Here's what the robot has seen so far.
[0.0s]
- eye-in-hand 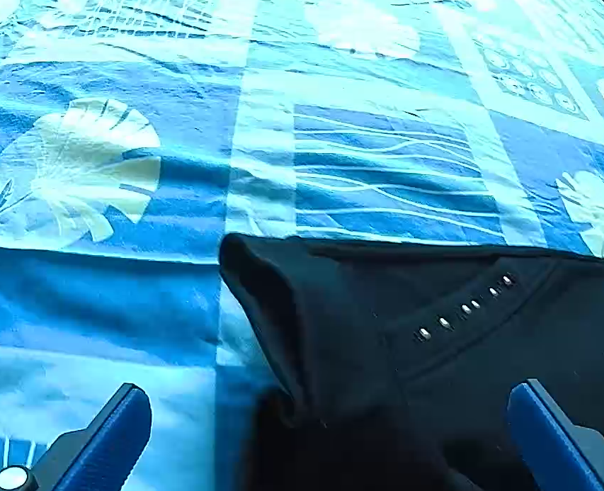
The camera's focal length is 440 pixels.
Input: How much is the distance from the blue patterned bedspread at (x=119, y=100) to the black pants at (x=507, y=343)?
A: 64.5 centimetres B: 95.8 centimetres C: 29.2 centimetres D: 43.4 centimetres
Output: C
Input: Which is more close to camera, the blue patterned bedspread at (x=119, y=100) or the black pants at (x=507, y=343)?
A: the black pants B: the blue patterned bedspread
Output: A
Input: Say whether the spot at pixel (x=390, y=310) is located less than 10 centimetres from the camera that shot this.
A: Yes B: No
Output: B
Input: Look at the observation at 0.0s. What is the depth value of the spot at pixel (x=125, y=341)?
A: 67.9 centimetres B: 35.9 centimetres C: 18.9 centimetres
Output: C
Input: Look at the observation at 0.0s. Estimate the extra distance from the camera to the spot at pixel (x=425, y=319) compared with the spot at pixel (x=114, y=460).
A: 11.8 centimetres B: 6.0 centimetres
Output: A
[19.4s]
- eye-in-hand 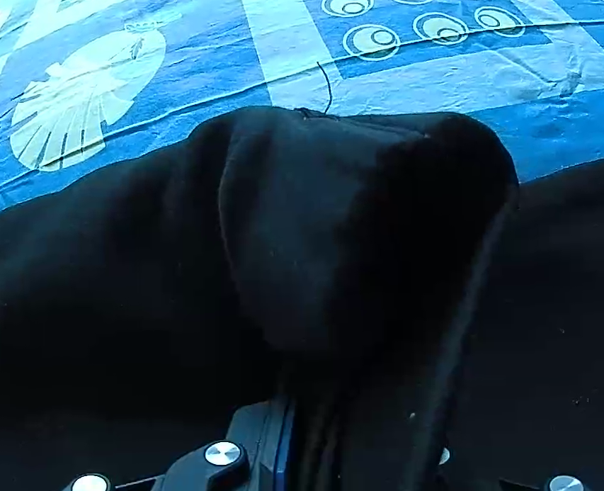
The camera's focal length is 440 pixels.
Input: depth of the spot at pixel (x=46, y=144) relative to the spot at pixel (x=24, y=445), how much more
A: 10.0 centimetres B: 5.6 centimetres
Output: A
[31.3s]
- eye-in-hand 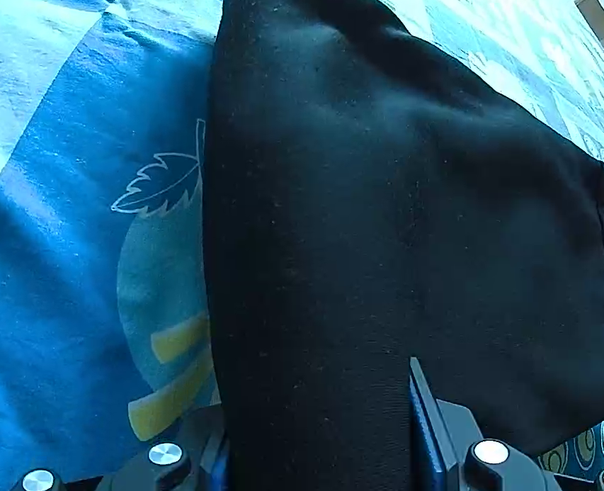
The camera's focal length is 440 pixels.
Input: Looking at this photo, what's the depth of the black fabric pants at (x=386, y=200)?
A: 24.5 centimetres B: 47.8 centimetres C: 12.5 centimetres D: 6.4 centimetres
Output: C
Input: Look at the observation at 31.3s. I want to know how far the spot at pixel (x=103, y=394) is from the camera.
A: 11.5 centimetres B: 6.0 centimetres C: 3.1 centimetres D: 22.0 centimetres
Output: A
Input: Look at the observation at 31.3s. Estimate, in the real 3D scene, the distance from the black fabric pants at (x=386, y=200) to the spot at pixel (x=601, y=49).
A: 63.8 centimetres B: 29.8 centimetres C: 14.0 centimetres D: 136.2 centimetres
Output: D
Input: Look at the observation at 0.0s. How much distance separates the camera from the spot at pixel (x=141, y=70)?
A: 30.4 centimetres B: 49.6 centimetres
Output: A
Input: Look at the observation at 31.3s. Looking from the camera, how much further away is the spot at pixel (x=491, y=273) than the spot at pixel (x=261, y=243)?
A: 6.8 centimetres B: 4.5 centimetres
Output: A
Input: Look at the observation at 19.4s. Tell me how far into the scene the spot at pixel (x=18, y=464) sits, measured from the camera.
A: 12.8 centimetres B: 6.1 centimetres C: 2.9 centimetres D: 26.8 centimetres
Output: A
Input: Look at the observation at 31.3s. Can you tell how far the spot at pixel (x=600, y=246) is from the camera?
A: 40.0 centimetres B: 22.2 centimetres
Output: B
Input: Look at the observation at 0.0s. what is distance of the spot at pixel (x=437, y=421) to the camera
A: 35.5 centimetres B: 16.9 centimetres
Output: B
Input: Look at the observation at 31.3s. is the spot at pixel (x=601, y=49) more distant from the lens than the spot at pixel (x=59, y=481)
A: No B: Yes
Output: B
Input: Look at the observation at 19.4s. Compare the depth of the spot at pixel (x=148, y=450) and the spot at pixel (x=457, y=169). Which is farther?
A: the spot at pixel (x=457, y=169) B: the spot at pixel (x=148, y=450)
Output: B
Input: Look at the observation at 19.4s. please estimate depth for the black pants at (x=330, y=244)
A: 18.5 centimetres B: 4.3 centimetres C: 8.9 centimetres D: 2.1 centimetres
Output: C
